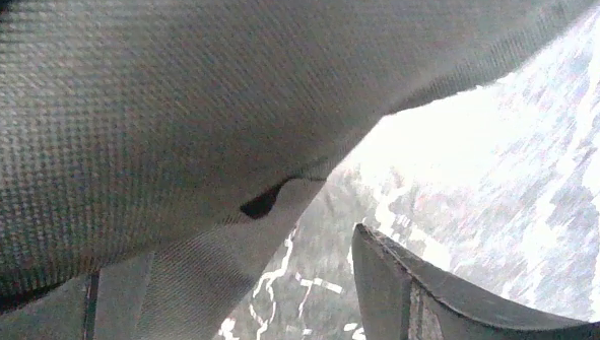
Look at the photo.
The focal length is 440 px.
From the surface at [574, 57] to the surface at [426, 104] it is 61mm.
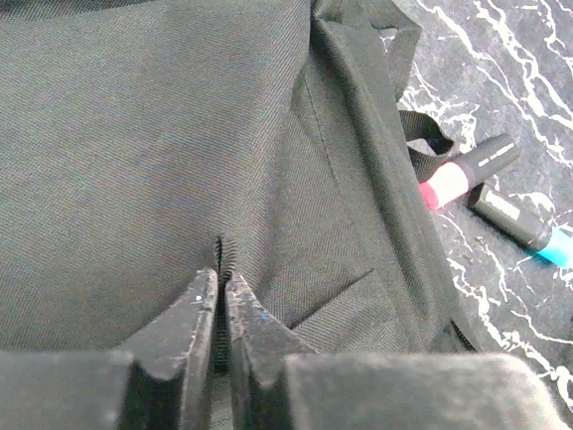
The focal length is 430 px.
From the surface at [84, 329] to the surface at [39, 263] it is 29mm.
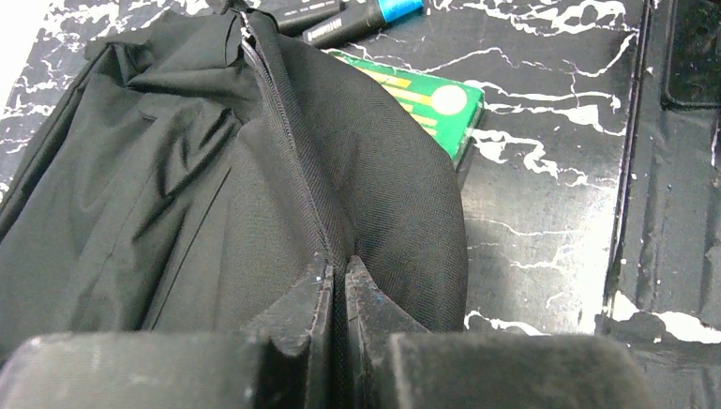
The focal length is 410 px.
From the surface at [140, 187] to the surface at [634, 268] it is 321mm.
